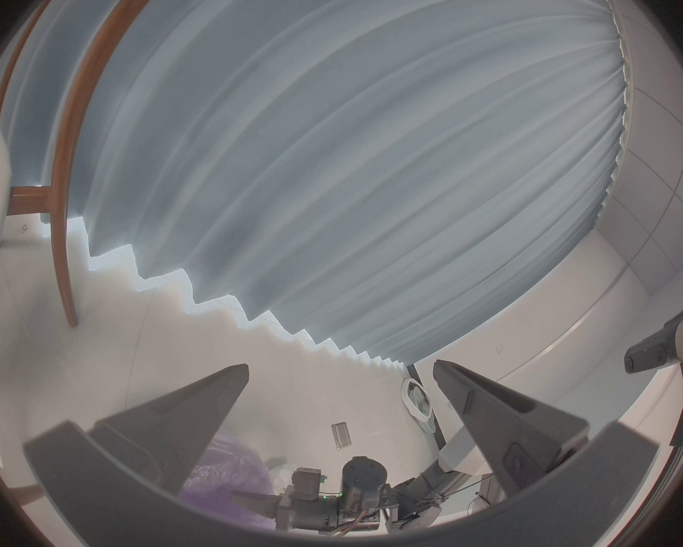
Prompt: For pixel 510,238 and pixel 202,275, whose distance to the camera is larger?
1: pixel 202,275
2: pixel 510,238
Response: 2

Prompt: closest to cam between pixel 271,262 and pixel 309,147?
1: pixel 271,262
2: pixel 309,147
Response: 2

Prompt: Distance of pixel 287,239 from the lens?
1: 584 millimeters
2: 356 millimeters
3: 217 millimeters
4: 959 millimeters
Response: 1

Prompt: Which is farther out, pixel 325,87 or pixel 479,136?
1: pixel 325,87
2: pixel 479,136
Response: 2

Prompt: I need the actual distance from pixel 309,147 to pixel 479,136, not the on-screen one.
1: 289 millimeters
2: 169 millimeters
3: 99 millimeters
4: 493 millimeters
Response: 4

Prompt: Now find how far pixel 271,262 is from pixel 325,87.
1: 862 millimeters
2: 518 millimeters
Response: 2

